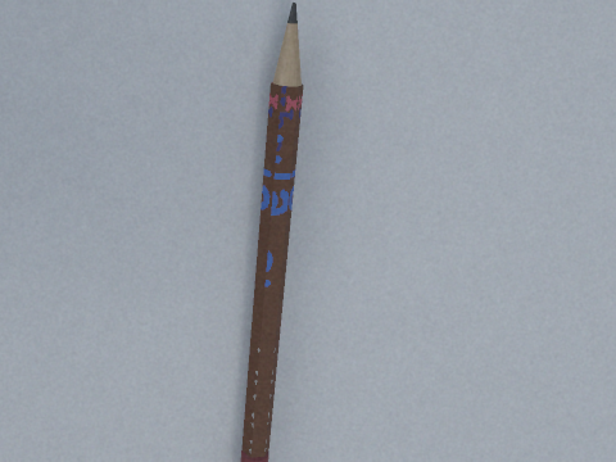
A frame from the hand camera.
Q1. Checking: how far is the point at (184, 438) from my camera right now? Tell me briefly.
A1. Roughly 21 cm from the viewpoint.

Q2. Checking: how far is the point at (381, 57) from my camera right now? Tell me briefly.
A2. Roughly 18 cm from the viewpoint.

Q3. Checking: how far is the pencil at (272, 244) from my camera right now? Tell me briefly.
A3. Roughly 18 cm from the viewpoint.

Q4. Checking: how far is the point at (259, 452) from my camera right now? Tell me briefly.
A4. Roughly 21 cm from the viewpoint.

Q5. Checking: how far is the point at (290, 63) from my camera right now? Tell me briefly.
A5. Roughly 17 cm from the viewpoint.

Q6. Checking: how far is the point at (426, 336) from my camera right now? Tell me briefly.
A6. Roughly 21 cm from the viewpoint.

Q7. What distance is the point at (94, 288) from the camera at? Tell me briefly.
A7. Depth: 18 cm.

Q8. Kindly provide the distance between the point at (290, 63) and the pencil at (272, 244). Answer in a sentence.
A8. My estimate is 4 cm.

